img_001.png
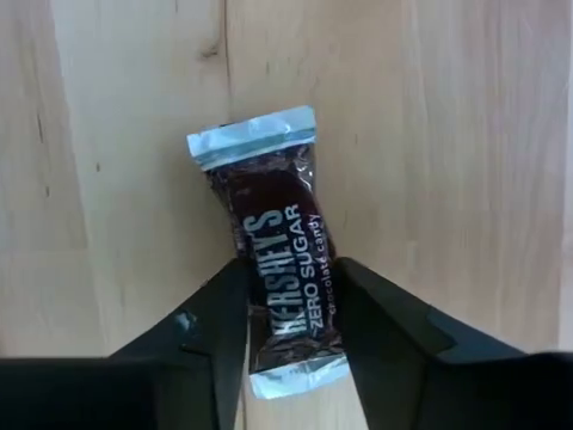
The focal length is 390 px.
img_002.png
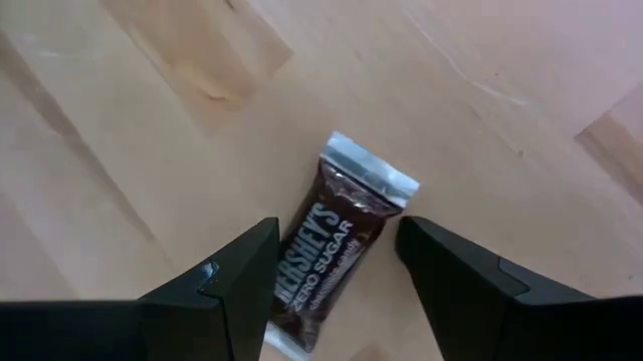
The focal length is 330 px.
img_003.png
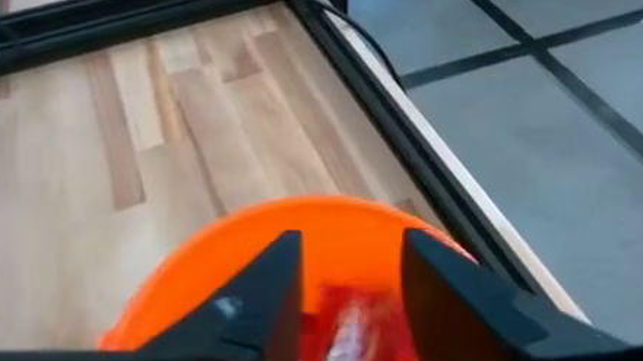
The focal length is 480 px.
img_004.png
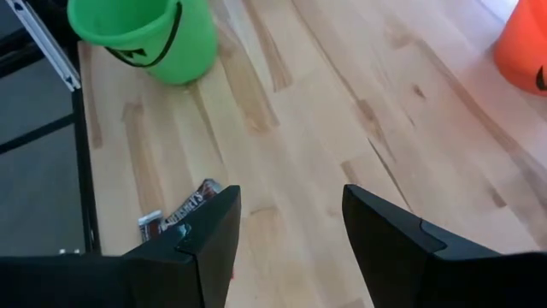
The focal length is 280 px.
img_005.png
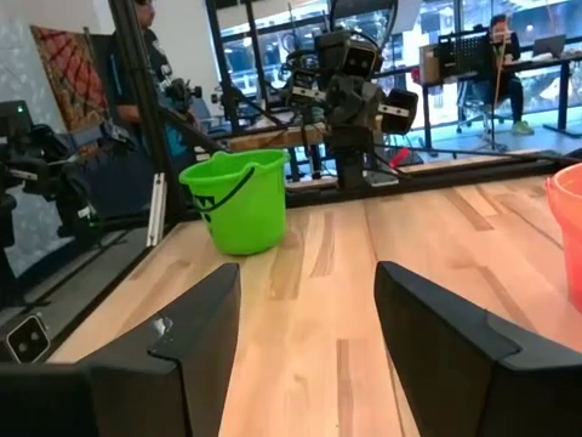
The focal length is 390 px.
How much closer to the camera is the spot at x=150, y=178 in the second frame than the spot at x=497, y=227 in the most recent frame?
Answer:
423 mm
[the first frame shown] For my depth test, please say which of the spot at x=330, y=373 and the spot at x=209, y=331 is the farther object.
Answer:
The spot at x=330, y=373
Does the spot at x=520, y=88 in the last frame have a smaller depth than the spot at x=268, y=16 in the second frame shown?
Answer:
No
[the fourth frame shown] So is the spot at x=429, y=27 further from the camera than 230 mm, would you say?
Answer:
Yes
